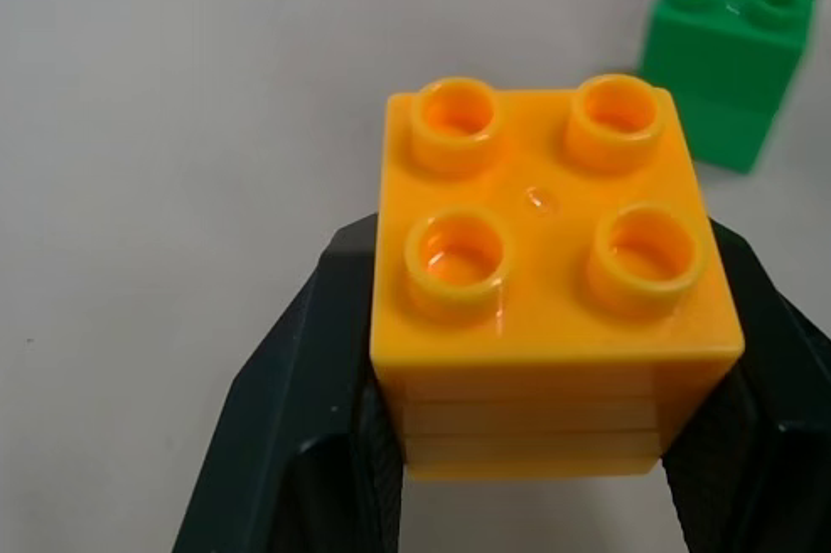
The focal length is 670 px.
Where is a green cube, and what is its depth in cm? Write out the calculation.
Location: (730, 21)
Endpoints: (647, 29), (796, 66)
Apparent span = √((796 − 647)² + (66 − 29)²) = 154 px
Physical span ≈ 3.0 cm
Distance from the camera = focal length × physical span / apparent span = 670 × 3.0 / 154 = 13.1 cm
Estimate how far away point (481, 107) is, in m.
0.074
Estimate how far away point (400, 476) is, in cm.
7.5
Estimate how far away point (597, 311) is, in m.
0.063
